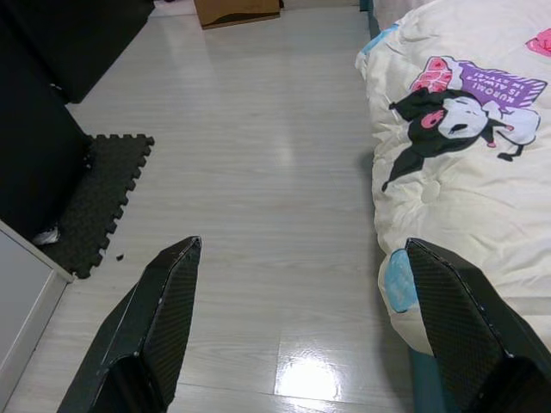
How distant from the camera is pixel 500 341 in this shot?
6.8 cm

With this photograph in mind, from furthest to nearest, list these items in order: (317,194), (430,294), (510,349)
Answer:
(317,194)
(430,294)
(510,349)

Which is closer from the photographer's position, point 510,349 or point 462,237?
point 510,349

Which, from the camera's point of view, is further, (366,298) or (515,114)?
(366,298)

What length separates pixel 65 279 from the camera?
0.940 m

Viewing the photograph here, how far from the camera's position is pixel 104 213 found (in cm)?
107.3

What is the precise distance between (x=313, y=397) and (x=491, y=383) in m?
0.726

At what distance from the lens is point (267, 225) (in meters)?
0.970

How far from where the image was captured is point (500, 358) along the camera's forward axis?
2.62 inches

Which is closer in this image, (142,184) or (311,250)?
(311,250)

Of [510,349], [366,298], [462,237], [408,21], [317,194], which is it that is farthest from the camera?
[317,194]

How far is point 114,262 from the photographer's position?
3.147 ft

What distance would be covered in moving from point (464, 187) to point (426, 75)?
0.243 metres

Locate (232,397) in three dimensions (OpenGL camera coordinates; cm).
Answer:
(-8.6, -39.2, -70.2)

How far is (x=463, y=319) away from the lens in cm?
8.0

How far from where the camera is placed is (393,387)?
0.710 meters

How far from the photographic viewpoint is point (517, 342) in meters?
0.067

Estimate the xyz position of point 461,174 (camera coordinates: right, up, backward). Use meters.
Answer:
(0.233, 0.035, -0.441)

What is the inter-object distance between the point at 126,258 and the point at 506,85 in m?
0.918

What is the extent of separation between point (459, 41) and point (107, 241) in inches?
38.34

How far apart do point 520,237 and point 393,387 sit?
0.474 metres

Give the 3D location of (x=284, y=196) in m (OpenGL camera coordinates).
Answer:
(0.026, 0.017, -1.041)

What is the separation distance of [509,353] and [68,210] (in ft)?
4.043
